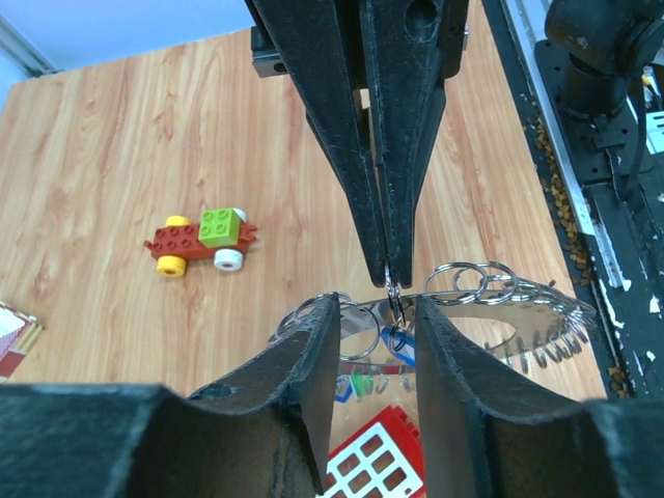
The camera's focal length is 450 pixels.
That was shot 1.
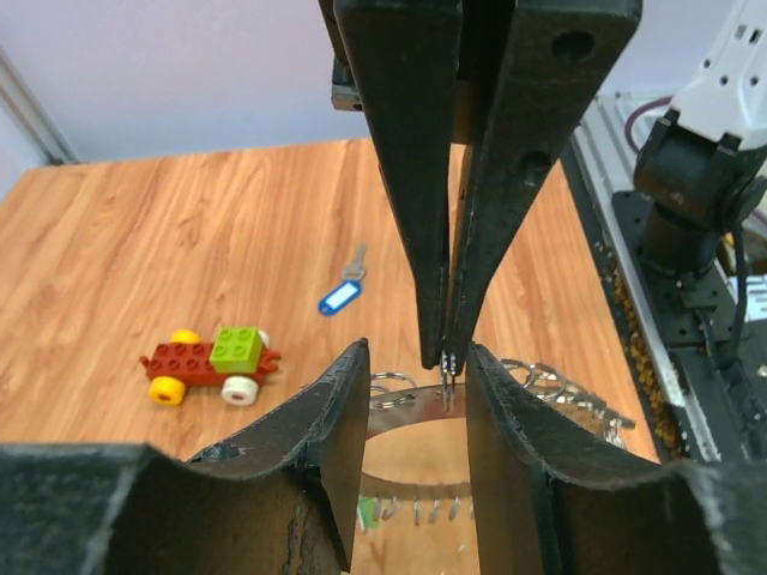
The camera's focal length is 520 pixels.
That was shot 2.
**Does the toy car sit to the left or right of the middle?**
left

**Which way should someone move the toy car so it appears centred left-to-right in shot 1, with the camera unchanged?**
right

